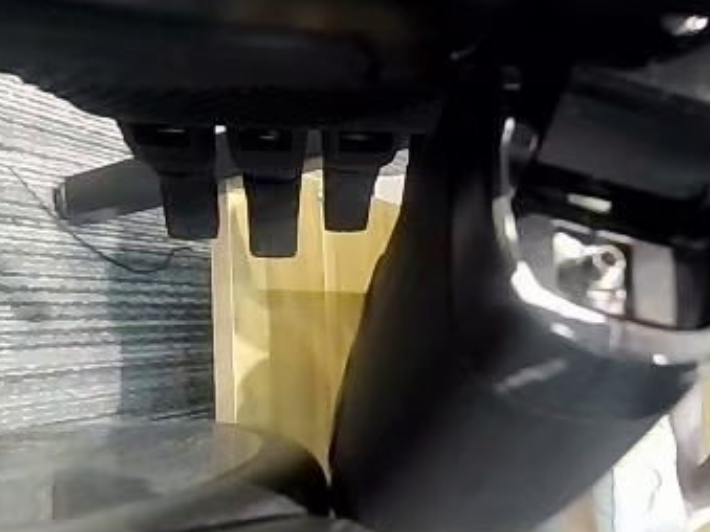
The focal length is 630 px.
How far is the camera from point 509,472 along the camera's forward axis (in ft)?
0.248

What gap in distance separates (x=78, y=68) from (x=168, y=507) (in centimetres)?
8.4

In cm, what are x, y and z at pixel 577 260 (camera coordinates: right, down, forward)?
(2.2, -0.1, 6.4)

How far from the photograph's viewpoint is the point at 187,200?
0.137 m

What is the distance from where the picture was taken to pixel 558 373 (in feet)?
0.201

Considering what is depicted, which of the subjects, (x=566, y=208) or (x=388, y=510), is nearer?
(x=566, y=208)

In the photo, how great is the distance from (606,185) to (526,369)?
0.021m

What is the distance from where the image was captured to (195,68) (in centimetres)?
6.3

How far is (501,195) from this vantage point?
62 mm

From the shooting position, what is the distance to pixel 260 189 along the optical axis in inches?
6.40

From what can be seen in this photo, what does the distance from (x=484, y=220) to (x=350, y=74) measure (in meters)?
0.021

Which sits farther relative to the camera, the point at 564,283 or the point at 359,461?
the point at 359,461

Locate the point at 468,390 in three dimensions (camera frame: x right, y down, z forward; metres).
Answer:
(0.012, 0.013, 0.068)

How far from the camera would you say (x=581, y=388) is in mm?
62

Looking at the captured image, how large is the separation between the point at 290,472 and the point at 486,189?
81mm

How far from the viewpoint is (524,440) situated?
0.231ft

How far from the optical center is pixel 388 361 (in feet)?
0.263

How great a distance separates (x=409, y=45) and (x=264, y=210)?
11.5 cm

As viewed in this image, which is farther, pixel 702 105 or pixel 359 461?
pixel 359 461

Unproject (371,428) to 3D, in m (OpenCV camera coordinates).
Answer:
(0.002, 0.022, 0.089)
